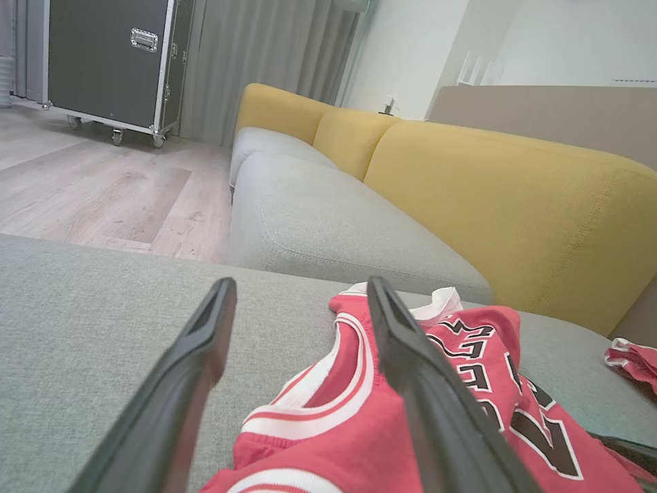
I need the actual distance from the surface at (540, 145) to the surface at (463, 190), not the on-screen one. Round it. Reply in plain English. Answer: Looks like 22 centimetres.
Taking depth into account, what's the distance between the surface at (220, 123) and the surface at (283, 28)? Round it. Reply in plain English. Answer: They're about 108 centimetres apart.
Is the surface at (463, 190) in front of the surface at (432, 62), as seen from the camera? Answer: yep
